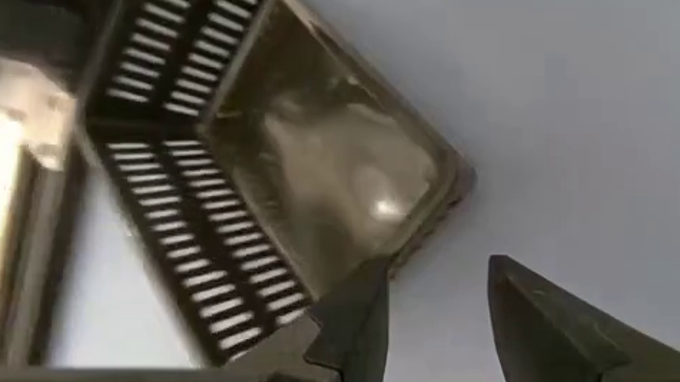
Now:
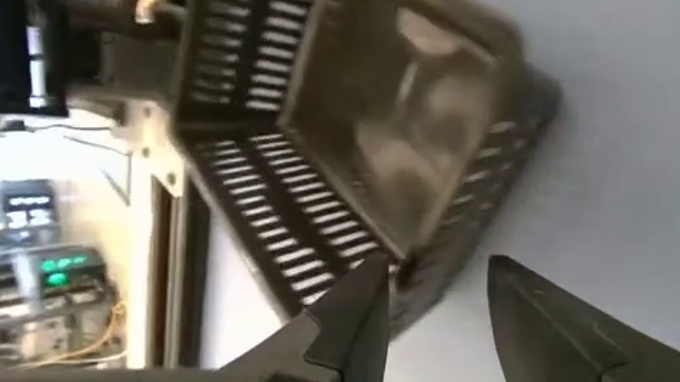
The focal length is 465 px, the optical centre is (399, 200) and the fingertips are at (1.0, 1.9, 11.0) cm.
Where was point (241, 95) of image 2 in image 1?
[162, 96]
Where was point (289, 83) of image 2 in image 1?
[215, 92]
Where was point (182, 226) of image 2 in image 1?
[50, 199]
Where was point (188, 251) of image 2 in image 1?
[53, 232]
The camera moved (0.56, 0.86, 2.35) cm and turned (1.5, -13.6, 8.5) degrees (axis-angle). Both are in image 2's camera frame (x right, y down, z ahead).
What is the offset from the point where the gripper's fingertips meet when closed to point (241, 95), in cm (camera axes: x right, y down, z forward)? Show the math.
Match in image 1: (162, 96)
Lens distortion: too large to triangulate
Depth ≈ 19.6 cm
Right of the camera = (x − centre x) × depth / focal length = (241 − 399) × 19.6 / 465 = -6.7 cm
Down from the camera = (y − centre y) × depth / focal length = (95 − 200) × 19.6 / 465 = -4.4 cm
From the fingertips = (right, down, depth) − fingertips = (-6.7, -4.4, 19.6) − (1.0, 1.9, 11.0) = (-7.7, -6.3, 8.6) cm
Between the fingers? no
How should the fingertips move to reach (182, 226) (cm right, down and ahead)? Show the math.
Match in image 1: (50, 199)
Lens distortion: too large to triangulate
Depth ≈ 31.9 cm
Right of the camera = (x − centre x) × depth / focal length = (182 − 399) × 31.9 / 465 = -14.9 cm
Down from the camera = (y − centre y) × depth / focal length = (226 − 200) × 31.9 / 465 = 1.8 cm
From the fingertips = (right, down, depth) − fingertips = (-14.9, 1.8, 31.9) − (1.0, 1.9, 11.0) = (-15.9, -0.1, 20.9) cm
Between the fingers? no
